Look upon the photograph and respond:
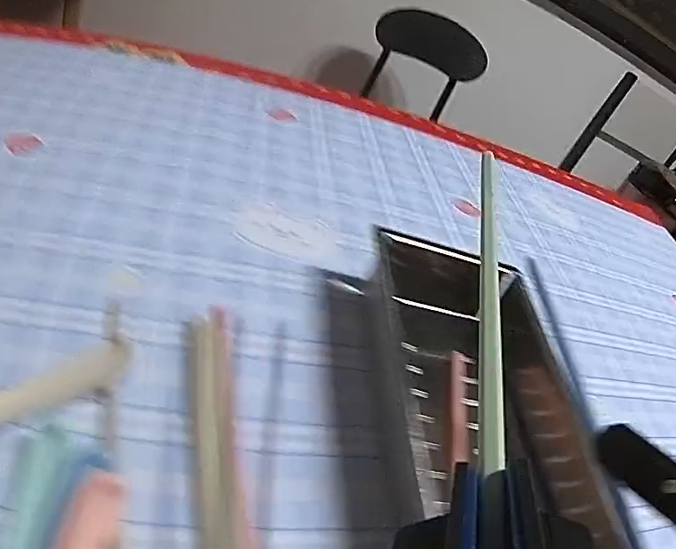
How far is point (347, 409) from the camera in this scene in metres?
0.249

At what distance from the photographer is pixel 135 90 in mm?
415

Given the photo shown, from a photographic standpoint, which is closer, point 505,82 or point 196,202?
point 196,202

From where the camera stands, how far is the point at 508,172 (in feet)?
1.869

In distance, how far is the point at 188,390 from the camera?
0.748ft

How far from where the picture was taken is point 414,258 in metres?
0.307

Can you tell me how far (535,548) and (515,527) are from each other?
0.036 ft

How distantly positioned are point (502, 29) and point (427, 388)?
1220 mm

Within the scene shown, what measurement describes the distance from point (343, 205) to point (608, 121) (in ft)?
4.444

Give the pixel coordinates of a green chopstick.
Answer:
[489,346]

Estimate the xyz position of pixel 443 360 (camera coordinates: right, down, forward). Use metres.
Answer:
(0.059, 0.048, 0.300)

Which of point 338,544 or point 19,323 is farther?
point 19,323

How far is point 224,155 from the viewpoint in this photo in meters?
0.385

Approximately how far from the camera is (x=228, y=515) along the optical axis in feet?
0.610

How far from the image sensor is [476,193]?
0.496 m

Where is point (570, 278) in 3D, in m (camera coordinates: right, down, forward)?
(0.197, 0.001, 0.439)

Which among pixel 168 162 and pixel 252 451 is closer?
pixel 252 451

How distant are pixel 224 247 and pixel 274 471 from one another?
0.460 feet
